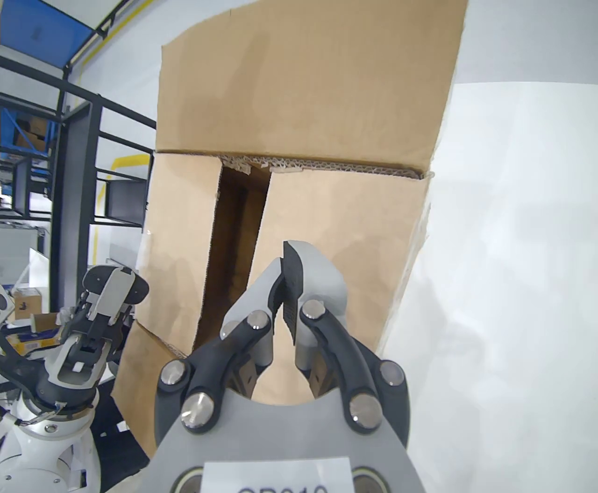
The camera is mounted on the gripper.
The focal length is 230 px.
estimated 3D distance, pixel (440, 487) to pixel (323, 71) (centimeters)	46
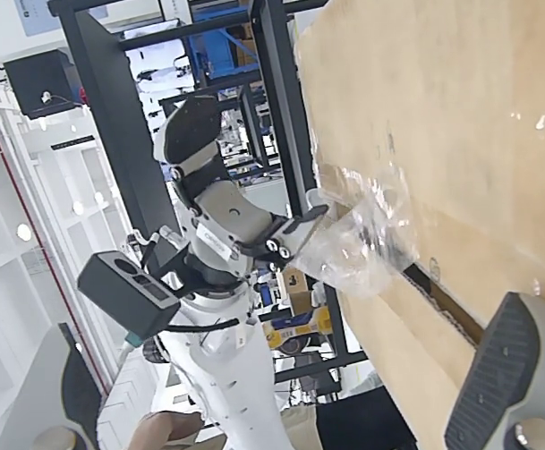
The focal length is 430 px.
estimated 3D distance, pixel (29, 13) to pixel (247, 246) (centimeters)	416
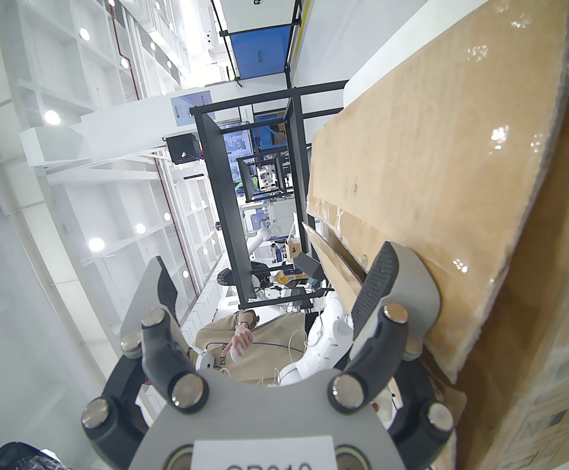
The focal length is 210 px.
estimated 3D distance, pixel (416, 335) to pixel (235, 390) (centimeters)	6
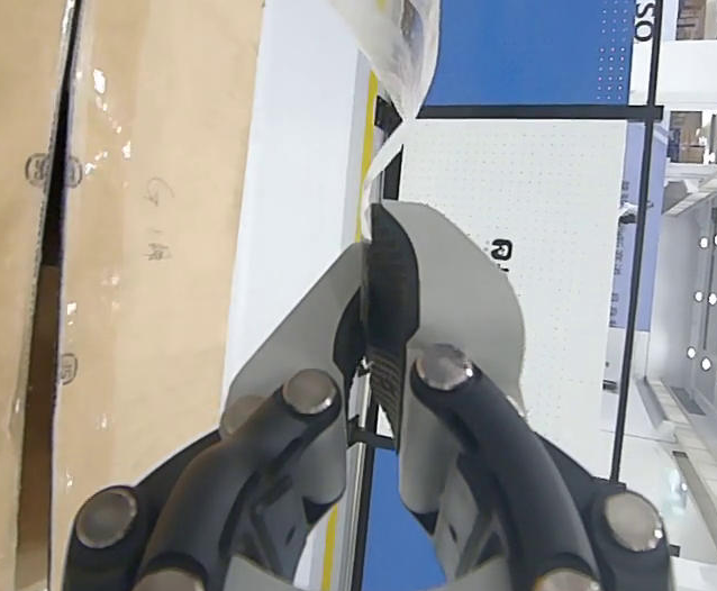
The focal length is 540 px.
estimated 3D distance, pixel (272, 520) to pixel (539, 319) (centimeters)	236
